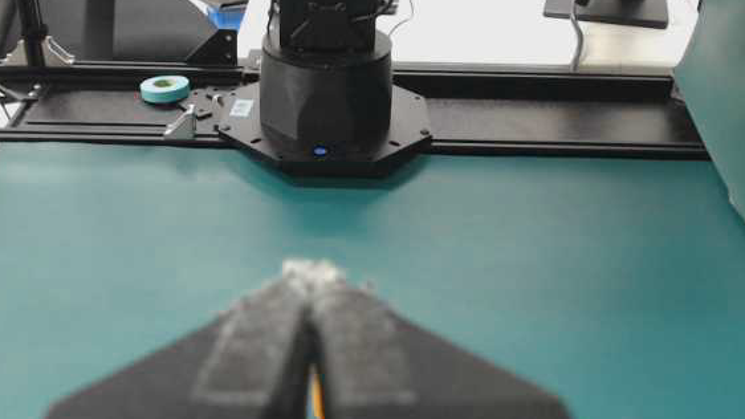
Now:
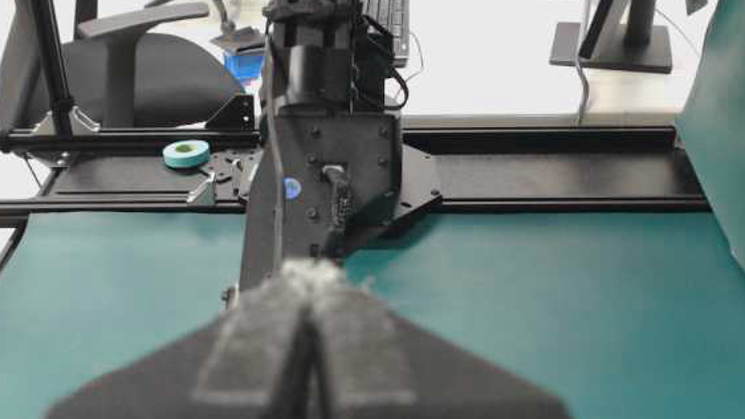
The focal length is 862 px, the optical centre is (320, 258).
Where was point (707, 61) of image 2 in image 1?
[708, 8]
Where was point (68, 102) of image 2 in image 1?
[41, 31]
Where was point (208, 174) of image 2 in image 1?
[187, 108]
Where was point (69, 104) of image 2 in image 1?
[42, 32]
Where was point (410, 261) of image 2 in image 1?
[397, 201]
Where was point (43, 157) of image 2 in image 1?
[13, 88]
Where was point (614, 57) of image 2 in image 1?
[609, 11]
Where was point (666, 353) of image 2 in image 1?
[662, 297]
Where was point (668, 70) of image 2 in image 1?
[665, 26]
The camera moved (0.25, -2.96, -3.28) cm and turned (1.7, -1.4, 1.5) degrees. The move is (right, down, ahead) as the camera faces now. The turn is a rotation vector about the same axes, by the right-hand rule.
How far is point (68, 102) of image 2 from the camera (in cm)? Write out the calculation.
Match in image 1: (41, 31)
Lens distortion: small
Without the rotation = (41, 31) rotated by (-1.7, 1.4, -1.5) degrees = (61, 67)
Shift in y = 67 - 102 = -35 px
Pixels from centre = 67 - 258 = -191 px
Depth = (focal length · move down - pixels from centre · move ahead) / shift = (862 · (-2.96) - (-191) · (-3.28)) / (-35) = (-2551.52 - 626.48) / (-35) = -3178 / (-35) = 90.8 cm
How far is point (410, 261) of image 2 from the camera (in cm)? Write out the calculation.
Match in image 1: (397, 201)
Lens distortion: small
Without the rotation = (397, 201) rotated by (-1.7, 1.4, -1.5) degrees = (417, 224)
Shift in y = 224 - 261 = -37 px
Pixels from centre = 224 - 258 = -34 px
Depth = (focal length · move down - pixels from centre · move ahead) / shift = (862 · (-2.96) - (-34) · (-3.28)) / (-37) = (-2551.52 - 111.52) / (-37) = -2663.04 / (-37) = 72.0 cm
